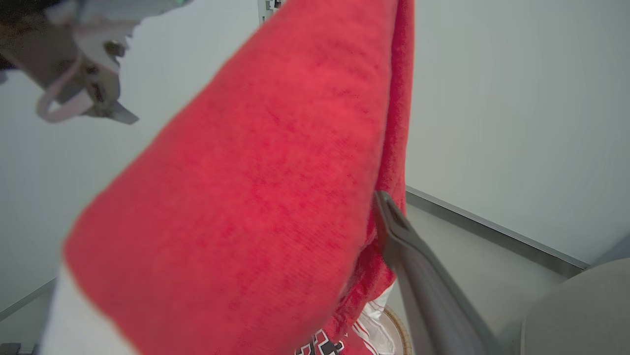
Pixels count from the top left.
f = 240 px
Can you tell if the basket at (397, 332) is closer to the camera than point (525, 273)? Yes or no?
yes
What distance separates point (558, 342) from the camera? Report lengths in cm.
30.1
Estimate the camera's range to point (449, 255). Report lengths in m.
0.633
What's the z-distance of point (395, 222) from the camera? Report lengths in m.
0.088
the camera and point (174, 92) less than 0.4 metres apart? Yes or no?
no
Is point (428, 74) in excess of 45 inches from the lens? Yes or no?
no
